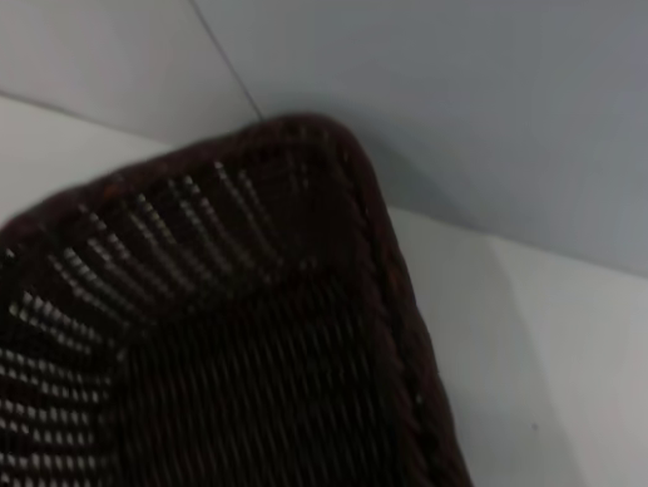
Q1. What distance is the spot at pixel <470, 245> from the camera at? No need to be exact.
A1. 42 centimetres.

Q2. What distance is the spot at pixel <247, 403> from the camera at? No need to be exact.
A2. 41 centimetres.

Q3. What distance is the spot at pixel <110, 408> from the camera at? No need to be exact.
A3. 43 centimetres.

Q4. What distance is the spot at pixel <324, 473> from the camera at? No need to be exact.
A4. 38 centimetres.

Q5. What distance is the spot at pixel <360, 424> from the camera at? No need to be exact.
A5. 38 centimetres.

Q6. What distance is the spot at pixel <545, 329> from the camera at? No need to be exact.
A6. 39 centimetres.

